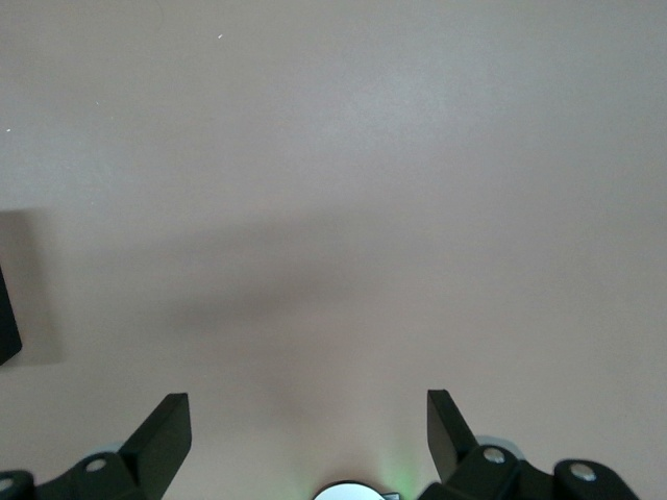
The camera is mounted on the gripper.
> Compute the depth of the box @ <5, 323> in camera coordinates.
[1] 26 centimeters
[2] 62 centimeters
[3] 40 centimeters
2
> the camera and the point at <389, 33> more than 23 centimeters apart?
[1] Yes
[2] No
1
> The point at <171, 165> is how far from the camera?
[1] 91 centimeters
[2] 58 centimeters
2
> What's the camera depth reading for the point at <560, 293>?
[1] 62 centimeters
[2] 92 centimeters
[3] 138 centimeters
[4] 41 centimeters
1
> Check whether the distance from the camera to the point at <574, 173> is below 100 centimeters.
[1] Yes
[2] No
1
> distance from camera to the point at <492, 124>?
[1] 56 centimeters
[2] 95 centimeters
1
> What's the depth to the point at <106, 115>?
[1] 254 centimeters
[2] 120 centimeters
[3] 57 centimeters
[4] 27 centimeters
3
